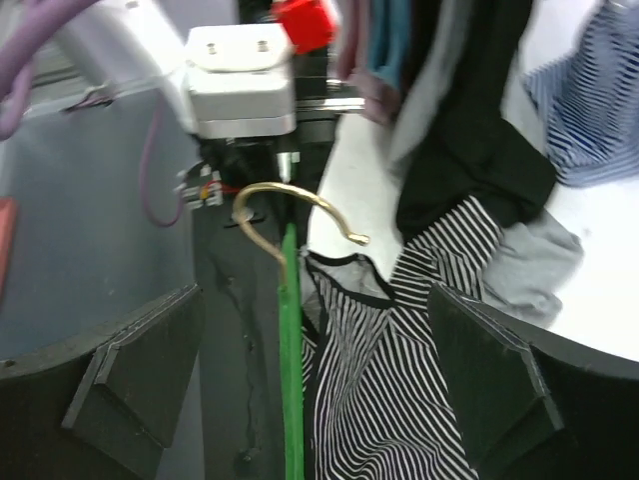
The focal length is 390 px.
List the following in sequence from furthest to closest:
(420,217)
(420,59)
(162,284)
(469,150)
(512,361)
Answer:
(162,284)
(420,217)
(469,150)
(420,59)
(512,361)

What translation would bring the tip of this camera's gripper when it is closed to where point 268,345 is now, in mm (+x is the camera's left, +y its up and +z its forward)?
(65, -129, 394)

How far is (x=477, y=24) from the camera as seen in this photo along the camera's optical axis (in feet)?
1.44

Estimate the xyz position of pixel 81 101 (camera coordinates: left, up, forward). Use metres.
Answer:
(0.483, 0.280, 0.795)

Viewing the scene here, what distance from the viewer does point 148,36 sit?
17.30 inches

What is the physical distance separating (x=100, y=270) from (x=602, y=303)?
0.73 metres

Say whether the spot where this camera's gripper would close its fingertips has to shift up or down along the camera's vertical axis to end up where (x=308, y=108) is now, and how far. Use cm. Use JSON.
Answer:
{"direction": "up", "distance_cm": 8.5}

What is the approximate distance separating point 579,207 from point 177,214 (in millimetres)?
624

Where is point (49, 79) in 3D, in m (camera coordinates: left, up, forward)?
(0.576, 0.342, 0.835)

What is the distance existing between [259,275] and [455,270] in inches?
10.95

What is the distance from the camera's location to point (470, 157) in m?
0.51

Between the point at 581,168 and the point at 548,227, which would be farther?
the point at 581,168

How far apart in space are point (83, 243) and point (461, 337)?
70.2 cm

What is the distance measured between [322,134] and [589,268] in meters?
0.50

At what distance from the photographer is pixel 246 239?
2.019 ft

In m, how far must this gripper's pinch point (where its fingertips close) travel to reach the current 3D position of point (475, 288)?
0.42

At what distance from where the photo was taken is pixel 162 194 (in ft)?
2.21

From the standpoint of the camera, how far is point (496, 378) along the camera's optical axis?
0.07 meters

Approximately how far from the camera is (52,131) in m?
0.77

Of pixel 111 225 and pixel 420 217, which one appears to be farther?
pixel 111 225

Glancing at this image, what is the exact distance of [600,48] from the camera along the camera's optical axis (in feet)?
1.49

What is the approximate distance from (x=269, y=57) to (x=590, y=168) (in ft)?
1.98

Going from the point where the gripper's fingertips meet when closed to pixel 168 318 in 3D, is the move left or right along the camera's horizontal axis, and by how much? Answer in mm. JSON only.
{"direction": "left", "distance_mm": 34}

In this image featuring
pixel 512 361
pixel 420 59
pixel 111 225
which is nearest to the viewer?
pixel 512 361

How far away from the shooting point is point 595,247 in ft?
1.79

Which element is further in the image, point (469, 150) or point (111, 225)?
point (111, 225)

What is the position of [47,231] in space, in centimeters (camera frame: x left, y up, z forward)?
(46.5, 1.2, 67.0)
